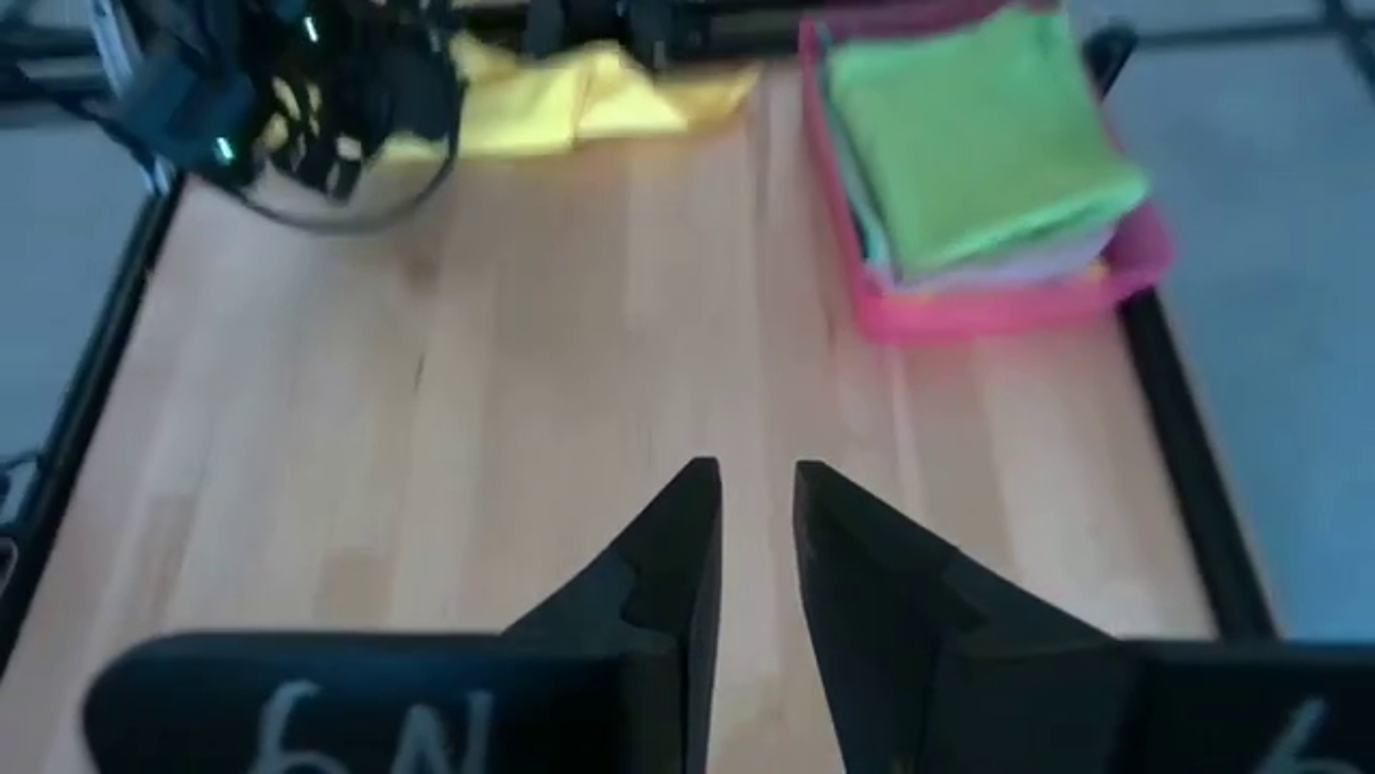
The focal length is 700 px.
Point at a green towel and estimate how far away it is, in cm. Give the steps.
Location: (1000, 173)
Edge pixels: (865, 164), (1094, 105)
Apparent size = sqrt((1094 - 865)^2 + (164 - 105)^2) = 236 px
Actual size: about 15.6 cm
Depth = focal length * actual size / apparent size = 700 * 15.6 / 236 = 46.3 cm
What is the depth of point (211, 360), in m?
0.50
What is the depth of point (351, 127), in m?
0.46
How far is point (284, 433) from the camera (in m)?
0.47
